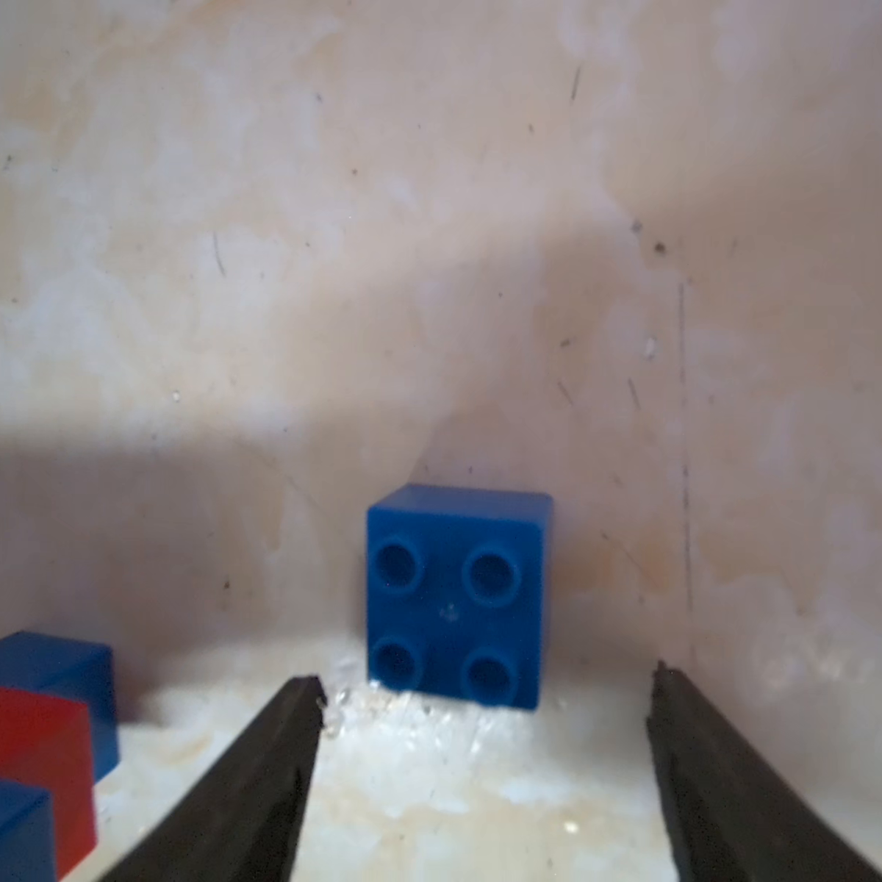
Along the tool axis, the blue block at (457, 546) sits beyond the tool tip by 0.7 centimeters.
